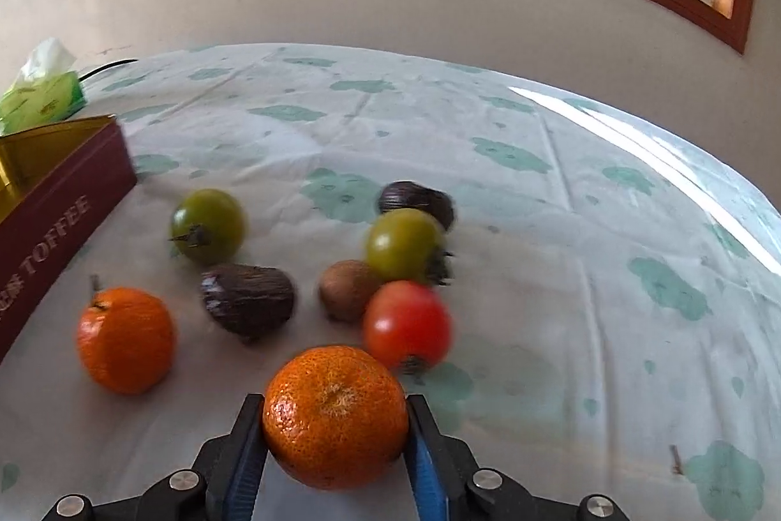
To reach the red tomato at (x=406, y=324), which way would the dark brown fruit at (x=249, y=301) need to slide across the image, right or left?

right

Is the dark brown fruit at (x=249, y=301) narrow enough relative to a 7 centimetres gripper opening? (Y/N)

Y

The red tomato at (x=406, y=324) wider than 5 centimetres? (Y/N)

N

To get to the dark brown fruit at (x=249, y=301), does the orange at (x=335, y=411) need to travel up or down in the frame?

up

Can you tell me if the orange at (x=335, y=411) is narrow enough for a gripper that opens to 1.6 centimetres? (Y/N)

N

To place the red tomato at (x=406, y=324) at the orange at (x=335, y=411), would a person move it down or up in the picture?

down

For the orange at (x=335, y=411) to reach the dark brown fruit at (x=249, y=301), which depth direction relative to the camera is needed: farther or closer?

farther

